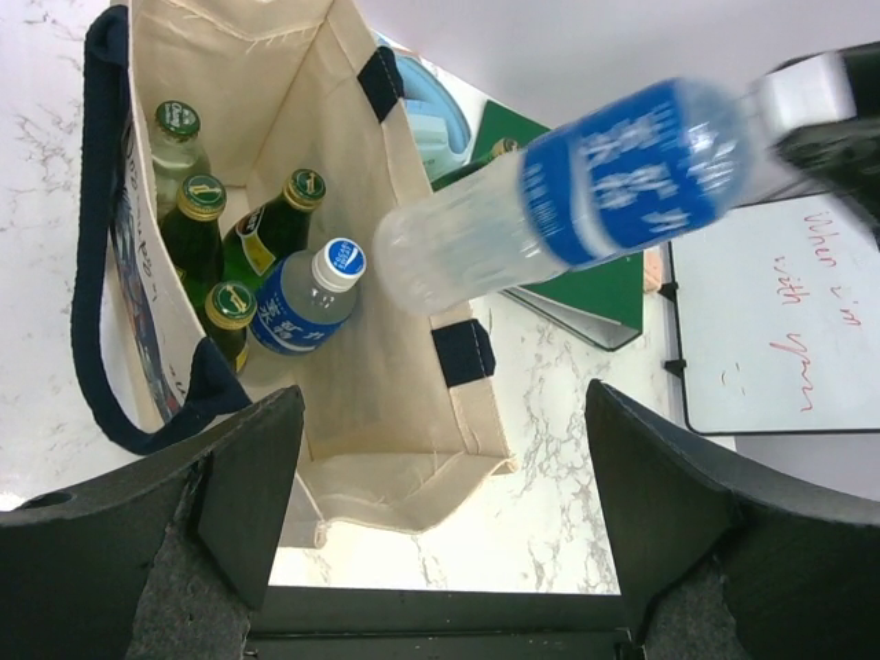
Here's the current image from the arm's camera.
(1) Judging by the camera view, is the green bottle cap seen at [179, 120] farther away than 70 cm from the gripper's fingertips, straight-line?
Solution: no
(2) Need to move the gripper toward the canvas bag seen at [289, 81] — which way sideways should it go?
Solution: left
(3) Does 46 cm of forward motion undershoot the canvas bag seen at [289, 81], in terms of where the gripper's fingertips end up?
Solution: no
